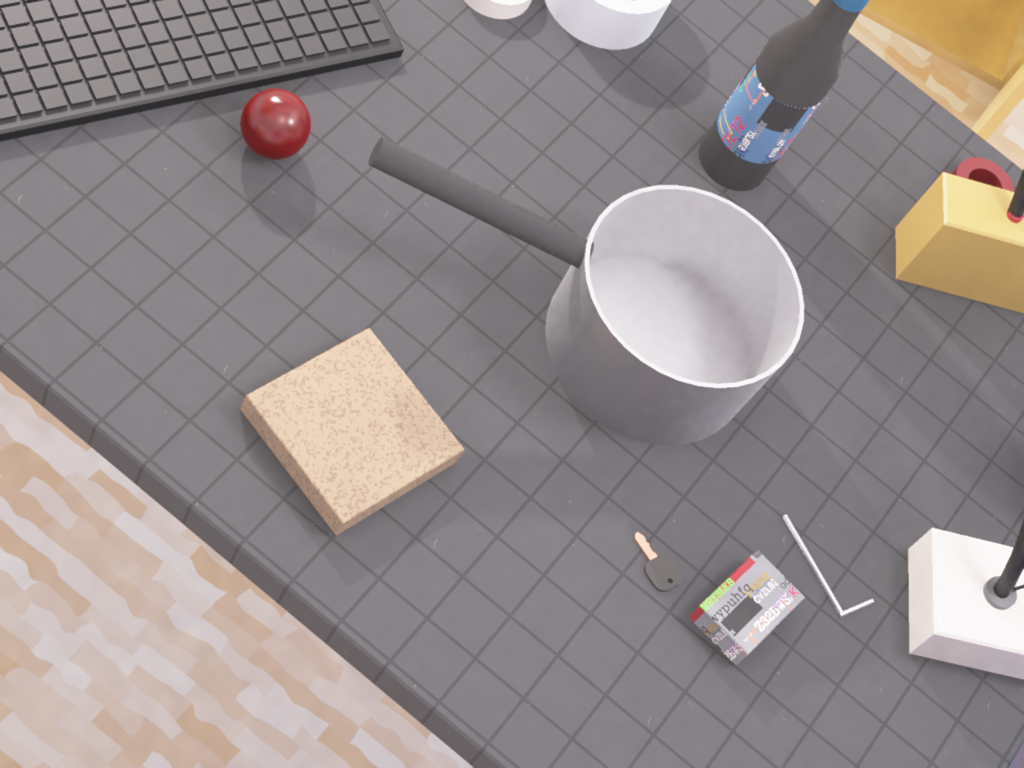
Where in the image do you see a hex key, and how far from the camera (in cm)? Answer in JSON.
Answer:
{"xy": [821, 578], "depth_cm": 155.7}

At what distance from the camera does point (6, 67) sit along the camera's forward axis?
153.3 cm

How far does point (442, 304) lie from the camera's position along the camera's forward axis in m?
1.57

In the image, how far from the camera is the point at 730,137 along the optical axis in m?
1.67

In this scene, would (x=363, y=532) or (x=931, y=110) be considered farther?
(x=931, y=110)

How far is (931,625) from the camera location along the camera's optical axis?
5.011ft

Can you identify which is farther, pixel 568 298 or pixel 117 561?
pixel 117 561

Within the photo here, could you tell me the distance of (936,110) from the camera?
183.1 cm

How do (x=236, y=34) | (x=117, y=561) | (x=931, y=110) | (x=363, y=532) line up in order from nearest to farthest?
(x=363, y=532)
(x=236, y=34)
(x=931, y=110)
(x=117, y=561)

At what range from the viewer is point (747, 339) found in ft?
5.36

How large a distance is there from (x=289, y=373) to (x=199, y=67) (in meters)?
0.27

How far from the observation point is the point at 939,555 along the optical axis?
5.094ft

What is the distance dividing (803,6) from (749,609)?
59.9 cm

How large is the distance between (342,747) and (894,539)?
0.79m

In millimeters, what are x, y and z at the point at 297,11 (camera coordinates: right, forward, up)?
(-165, 1642, 287)

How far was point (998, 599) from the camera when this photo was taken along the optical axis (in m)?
1.54

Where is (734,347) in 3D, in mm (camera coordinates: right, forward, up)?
(171, 1634, 28)

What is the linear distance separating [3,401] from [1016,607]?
115.9 cm
